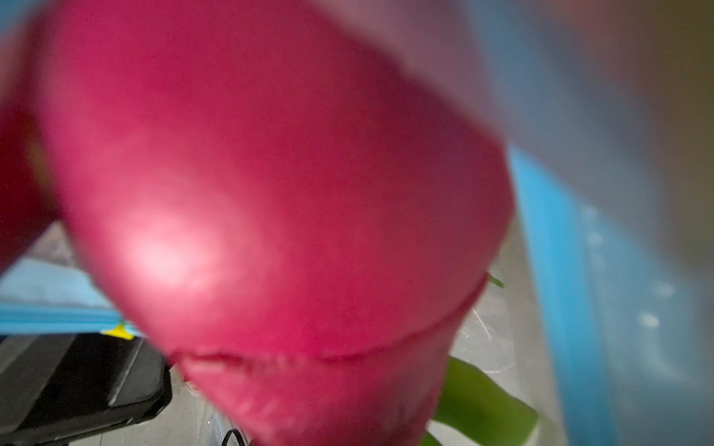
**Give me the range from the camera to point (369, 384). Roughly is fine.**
The depth is 7 cm.

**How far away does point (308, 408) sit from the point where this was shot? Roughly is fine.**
6 cm.

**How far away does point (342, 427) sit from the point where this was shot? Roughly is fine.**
I'd estimate 6 cm.

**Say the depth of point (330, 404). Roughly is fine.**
Around 6 cm.

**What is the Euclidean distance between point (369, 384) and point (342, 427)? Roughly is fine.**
roughly 1 cm

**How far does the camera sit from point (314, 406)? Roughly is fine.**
Approximately 6 cm.

